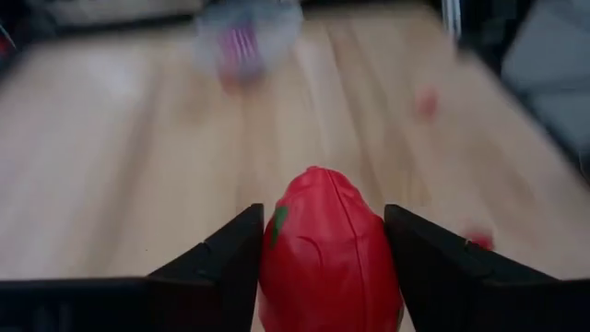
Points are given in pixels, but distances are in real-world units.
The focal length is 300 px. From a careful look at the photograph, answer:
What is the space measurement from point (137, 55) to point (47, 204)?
0.982 feet

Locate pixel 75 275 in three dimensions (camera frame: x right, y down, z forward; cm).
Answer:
(-19.5, 9.3, 25.9)

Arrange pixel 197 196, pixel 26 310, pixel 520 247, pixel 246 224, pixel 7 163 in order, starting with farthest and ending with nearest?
pixel 7 163, pixel 197 196, pixel 520 247, pixel 246 224, pixel 26 310

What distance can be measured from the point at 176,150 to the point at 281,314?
0.998 feet

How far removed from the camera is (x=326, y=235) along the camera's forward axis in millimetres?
86

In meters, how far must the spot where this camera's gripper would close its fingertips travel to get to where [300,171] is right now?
0.21

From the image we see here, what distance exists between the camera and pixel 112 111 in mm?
409

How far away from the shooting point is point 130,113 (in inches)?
15.79

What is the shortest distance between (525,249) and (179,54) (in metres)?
0.53

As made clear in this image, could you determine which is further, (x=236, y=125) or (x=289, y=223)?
(x=236, y=125)

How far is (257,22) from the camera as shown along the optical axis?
51.5 cm

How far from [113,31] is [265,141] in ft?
1.47

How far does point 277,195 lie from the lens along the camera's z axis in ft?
0.98

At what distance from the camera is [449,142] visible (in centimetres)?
32.7

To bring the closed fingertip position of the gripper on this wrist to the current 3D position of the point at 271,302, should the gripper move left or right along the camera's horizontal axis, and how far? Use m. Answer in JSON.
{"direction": "left", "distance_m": 0.018}

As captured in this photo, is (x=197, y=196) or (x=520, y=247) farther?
(x=197, y=196)

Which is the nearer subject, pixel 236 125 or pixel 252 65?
pixel 236 125

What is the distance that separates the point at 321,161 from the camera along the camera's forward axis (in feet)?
1.06

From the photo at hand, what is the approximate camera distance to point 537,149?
313 millimetres

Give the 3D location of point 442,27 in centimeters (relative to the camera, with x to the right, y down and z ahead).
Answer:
(24.1, -23.5, 49.1)

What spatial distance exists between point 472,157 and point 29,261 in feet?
1.45

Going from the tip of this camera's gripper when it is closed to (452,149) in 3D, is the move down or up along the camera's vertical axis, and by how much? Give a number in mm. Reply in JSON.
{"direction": "up", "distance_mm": 40}

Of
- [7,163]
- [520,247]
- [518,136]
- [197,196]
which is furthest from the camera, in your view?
[7,163]

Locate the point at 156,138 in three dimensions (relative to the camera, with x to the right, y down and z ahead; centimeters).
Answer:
(-17.3, -3.7, 36.6)

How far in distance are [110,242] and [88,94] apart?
277 millimetres

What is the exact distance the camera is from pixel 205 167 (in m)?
0.33

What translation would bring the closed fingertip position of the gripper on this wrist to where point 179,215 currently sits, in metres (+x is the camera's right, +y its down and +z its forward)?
(-0.125, 0.026, 0.182)
